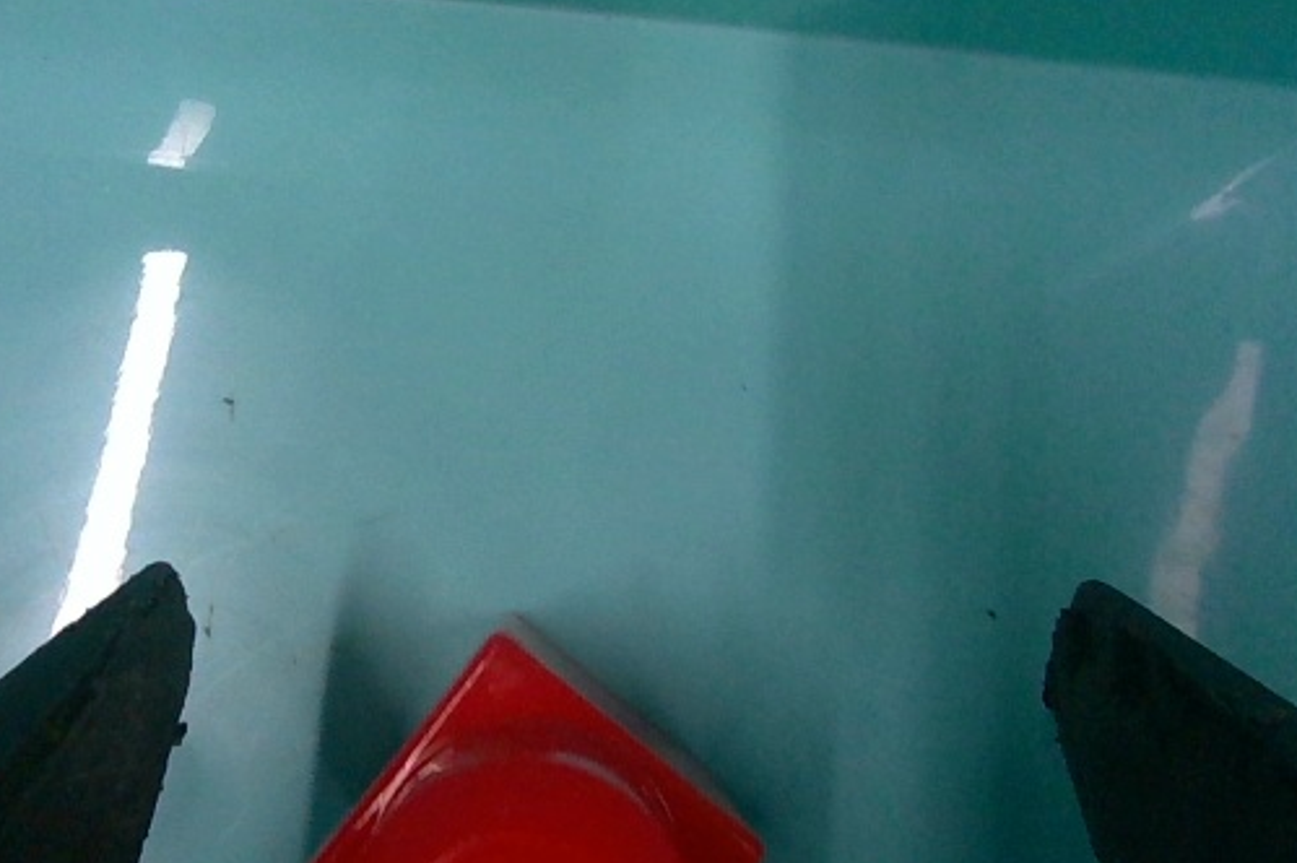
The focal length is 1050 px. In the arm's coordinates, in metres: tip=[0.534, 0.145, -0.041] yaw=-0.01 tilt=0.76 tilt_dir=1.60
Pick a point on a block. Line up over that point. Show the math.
Block: at (528, 848)
Where the gripper would land: (599, 610)
Error right in the image ≈ -0.007 m
Error up in the image ≈ -0.017 m
Image right, in the arm's axes = (cos(yaw), sin(yaw)) = (cos(-0.01), sin(-0.01)) = (1.000, -0.010)
Image up, in the arm's axes = (-sin(yaw), cos(yaw)) = (0.010, 1.000)
Move = error right × image right + error up × image up = -0.007 × (1.000, -0.010) + (-0.017) × (0.010, 1.000) = (-0.007, -0.017) m
New position = tip + move = (0.534, 0.145) + (-0.007, -0.017) = (0.527, 0.128) m
Length of the move = √((-0.007)² + (-0.017)²) = 0.018 m
Lined up to begin with (within 0.02 m)? 0.018 < 0.02, so yes
